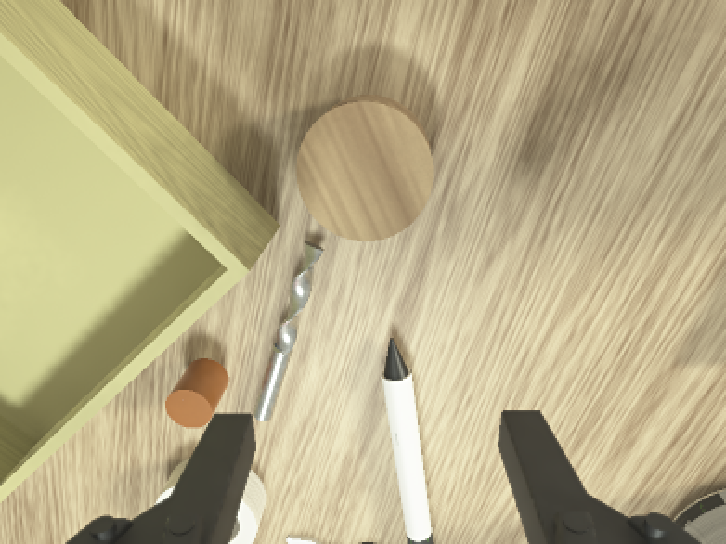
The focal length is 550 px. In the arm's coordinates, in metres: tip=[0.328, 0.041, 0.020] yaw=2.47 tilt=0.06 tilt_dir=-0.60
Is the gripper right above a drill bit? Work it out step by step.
Drill bit: pixel (286, 336)
Spot straight below the gripper: (387, 294)
Offset right in the picture ≈ -0.040 m
Offset up in the picture ≈ -0.017 m
Picture right, in the arm's axes = (cos(yaw), sin(yaw)) = (cos(2.47), sin(2.47)) = (-0.783, 0.622)
Picture up, in the arm's axes = (-sin(yaw), cos(yaw)) = (-0.622, -0.783)
Move = offset right × picture right + offset up × picture up = -0.040 × (-0.783, 0.622) + (-0.017) × (-0.622, -0.783) = (0.042, -0.012) m
New position = tip + move = (0.328, 0.041) + (0.042, -0.012) = (0.370, 0.029) m
Distance to move = √(0.042² + (-0.012)²) = 0.044 m
Lined up (within 0.02 m)? 0.044 ≥ 0.02, so no
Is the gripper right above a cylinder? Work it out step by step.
Cylinder: pixel (366, 168)
Spot straight below the gripper: (387, 294)
Offset right in the picture ≈ -0.006 m
Offset up in the picture ≈ 0.053 m
Picture right, in the arm's axes = (cos(yaw), sin(yaw)) = (cos(2.47), sin(2.47)) = (-0.783, 0.622)
Picture up, in the arm's axes = (-sin(yaw), cos(yaw)) = (-0.622, -0.783)
Move = offset right × picture right + offset up × picture up = -0.006 × (-0.783, 0.622) + 0.053 × (-0.622, -0.783) = (-0.028, -0.045) m
New position = tip + move = (0.328, 0.041) + (-0.028, -0.045) = (0.300, -0.004) m
Distance to move = √((-0.028)² + (-0.045)²) = 0.053 m
Lined up (within 0.02 m)? 0.053 ≥ 0.02, so no
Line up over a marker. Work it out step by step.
Marker: pixel (409, 459)
Spot straight below the gripper: (387, 294)
Offset right in the picture ≈ 0.009 m
Offset up in the picture ≈ -0.073 m
Picture right, in the arm's axes = (cos(yaw), sin(yaw)) = (cos(2.47), sin(2.47)) = (-0.783, 0.622)
Picture up, in the arm's axes = (-sin(yaw), cos(yaw)) = (-0.622, -0.783)
Move = offset right × picture right + offset up × picture up = 0.009 × (-0.783, 0.622) + (-0.073) × (-0.622, -0.783) = (0.038, 0.063) m
New position = tip + move = (0.328, 0.041) + (0.038, 0.063) = (0.366, 0.104) m
Distance to move = √(0.038² + 0.063²) = 0.074 m
Lined up already (within 0.02 m)? 0.074 ≥ 0.02, so no
